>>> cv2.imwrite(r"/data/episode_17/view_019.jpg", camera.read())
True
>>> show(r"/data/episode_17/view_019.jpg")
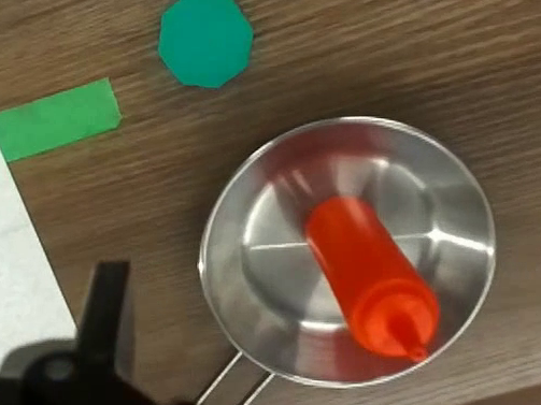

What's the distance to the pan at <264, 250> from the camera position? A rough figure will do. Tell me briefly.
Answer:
Estimated at 0.39 m.
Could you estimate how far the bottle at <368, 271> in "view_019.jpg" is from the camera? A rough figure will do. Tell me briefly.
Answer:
I'd say 0.32 m.
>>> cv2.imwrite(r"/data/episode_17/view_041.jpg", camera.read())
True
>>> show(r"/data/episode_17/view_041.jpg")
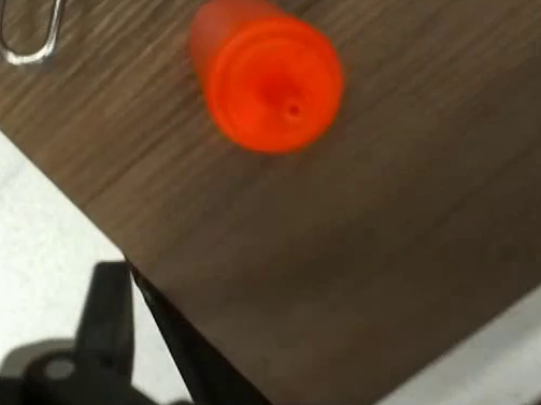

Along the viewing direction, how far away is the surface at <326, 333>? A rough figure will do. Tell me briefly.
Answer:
It's about 0.33 m away.
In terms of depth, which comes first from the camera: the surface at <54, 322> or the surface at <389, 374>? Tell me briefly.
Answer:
The surface at <389, 374> is in front.
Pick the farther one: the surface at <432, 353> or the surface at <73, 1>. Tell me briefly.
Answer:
It's the surface at <432, 353>.
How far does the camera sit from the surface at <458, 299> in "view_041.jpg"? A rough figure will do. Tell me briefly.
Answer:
Its depth is about 0.33 m.
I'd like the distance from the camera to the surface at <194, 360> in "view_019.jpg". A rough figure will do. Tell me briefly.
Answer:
Roughly 0.41 m from the viewpoint.
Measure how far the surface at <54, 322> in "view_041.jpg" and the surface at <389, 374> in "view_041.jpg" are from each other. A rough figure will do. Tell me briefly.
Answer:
Estimated: 0.81 m.
